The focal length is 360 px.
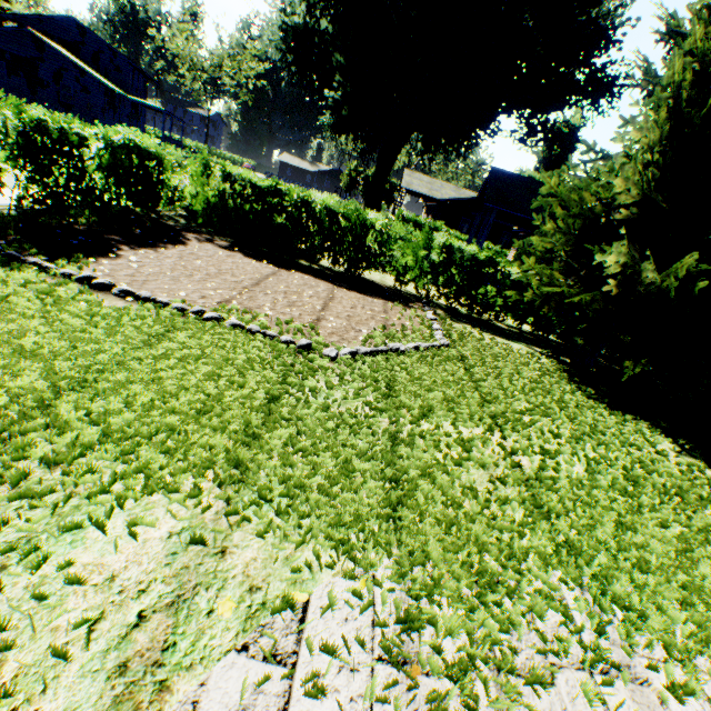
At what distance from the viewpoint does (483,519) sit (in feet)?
9.58

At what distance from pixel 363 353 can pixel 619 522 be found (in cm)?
343

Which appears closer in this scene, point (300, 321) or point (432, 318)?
point (300, 321)

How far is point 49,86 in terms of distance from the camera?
33.5m

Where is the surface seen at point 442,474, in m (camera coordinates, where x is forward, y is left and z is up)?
(3.20, -0.79, -1.08)

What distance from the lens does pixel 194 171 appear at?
30.0 ft

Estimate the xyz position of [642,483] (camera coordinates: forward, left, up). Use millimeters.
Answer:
(4273, -3452, -1542)

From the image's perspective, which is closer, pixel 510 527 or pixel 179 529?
pixel 179 529

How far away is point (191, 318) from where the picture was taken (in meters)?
4.68

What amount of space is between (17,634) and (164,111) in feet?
172

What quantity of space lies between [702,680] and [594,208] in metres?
7.42

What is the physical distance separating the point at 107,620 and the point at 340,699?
1.15m

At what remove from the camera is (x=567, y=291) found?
6.84 m

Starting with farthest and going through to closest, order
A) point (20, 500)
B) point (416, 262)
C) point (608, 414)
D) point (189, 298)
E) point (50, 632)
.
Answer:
point (416, 262) > point (608, 414) > point (189, 298) > point (20, 500) > point (50, 632)

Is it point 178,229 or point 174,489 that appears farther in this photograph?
point 178,229

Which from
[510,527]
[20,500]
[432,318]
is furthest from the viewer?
[432,318]

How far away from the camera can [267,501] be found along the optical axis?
2.50 m

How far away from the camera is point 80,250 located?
5789 millimetres

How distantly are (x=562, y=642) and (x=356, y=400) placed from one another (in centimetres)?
257

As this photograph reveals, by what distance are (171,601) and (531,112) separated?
3719cm

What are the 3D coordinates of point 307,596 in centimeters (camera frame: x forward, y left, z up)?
(199, 27, -134)

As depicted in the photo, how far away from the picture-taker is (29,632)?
1.54 m

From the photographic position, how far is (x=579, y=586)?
2641 mm
